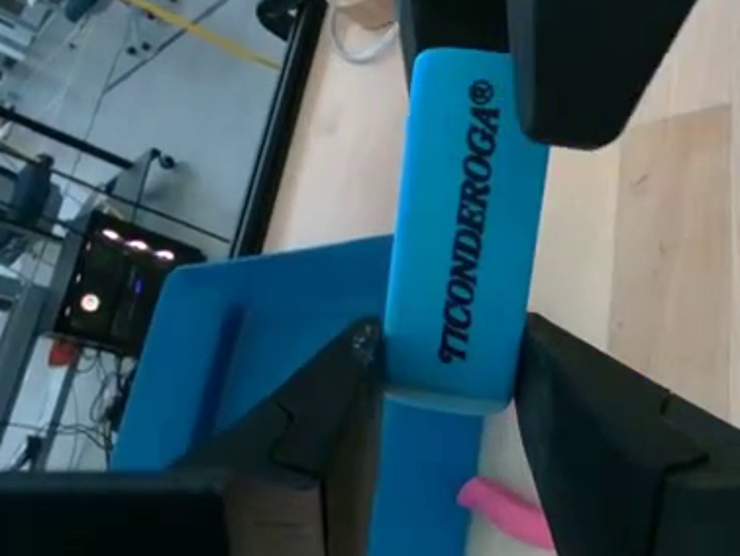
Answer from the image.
> Give the true size of the blue eraser located at [472, 171] along its longest axis. In centimetres, please. Round it. Answer in JSON.
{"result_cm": 6}
> Looking at the blue eraser located at [472, 171], how wide is it (centimetres)? Round it. Answer in JSON.
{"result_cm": 2}
> What distance is the blue eraser located at [472, 171] from the camera at (centimetres)? Round it. Answer in JSON.
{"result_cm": 10}
